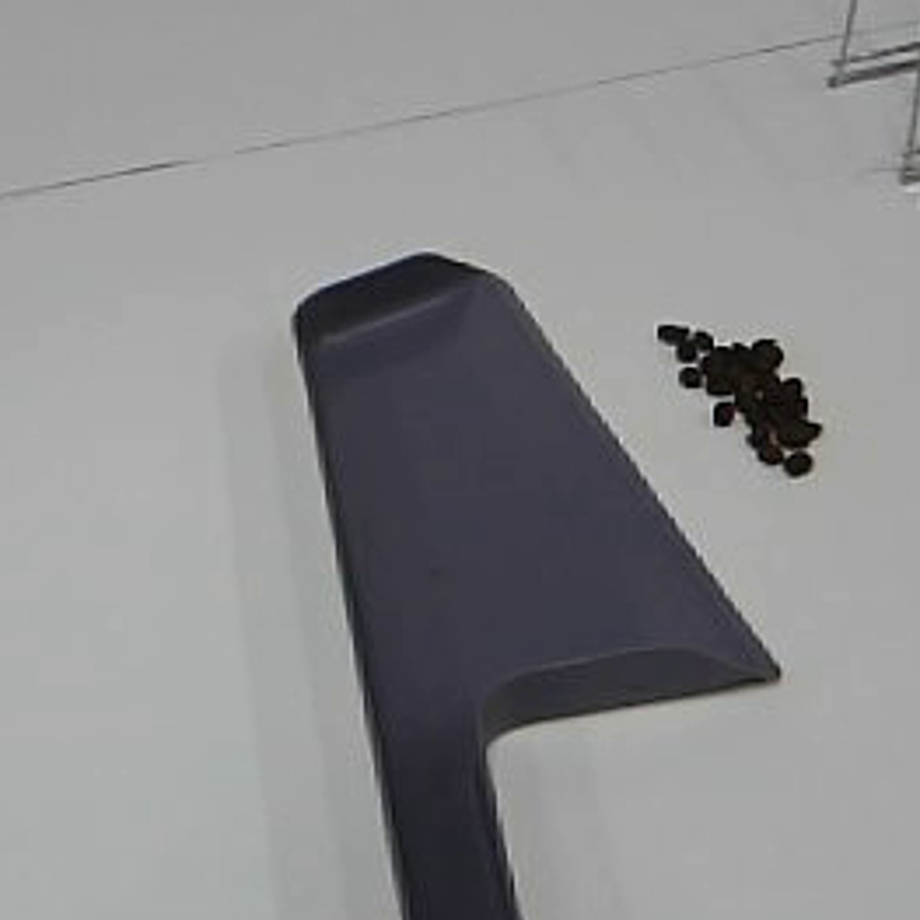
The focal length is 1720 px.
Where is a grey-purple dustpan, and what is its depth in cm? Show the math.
Pixel: (501, 592)
Opposite edges: (371, 744), (777, 671)
Size in the image = √((777 − 371)² + (744 − 671)²) = 413 px
Real size ≈ 11.9 cm
Depth = focal length × real size ÷ size in the image = 1720 × 11.9 ÷ 413 = 49.6 cm
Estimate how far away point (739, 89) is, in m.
0.705
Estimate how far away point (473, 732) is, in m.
0.485
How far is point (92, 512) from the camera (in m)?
0.566
